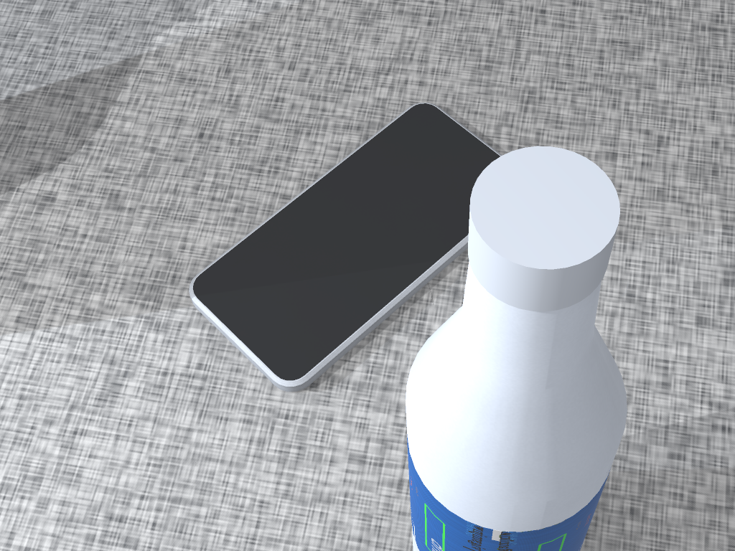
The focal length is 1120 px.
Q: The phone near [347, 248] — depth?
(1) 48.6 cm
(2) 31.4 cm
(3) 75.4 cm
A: 1
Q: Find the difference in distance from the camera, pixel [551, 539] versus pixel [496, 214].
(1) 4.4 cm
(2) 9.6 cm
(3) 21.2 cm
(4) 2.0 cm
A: 2
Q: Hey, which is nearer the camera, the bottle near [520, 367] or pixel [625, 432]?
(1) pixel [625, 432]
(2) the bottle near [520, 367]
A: 2
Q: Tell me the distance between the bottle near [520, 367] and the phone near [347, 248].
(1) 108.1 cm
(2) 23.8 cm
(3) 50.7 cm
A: 2
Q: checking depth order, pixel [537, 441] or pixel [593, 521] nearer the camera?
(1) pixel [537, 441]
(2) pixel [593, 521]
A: 1
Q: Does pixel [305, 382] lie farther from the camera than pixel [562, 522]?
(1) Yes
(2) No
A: 1
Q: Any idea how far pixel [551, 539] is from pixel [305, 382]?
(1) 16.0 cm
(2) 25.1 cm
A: 1
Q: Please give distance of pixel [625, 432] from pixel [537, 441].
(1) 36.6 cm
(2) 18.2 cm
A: 2
